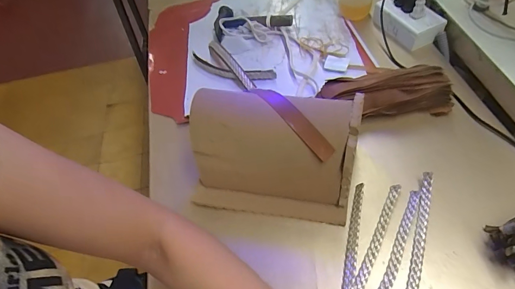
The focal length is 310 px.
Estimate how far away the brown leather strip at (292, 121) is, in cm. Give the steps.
Opposite edges: (259, 88), (329, 158)
Actual span ≈ 11.4 cm
Span in the image = √((329 − 259)² + (158 − 88)²) = 99 px
Depth = focal length × actual span ÷ span in the image = 310 × 11.4 ÷ 99 = 35.7 cm
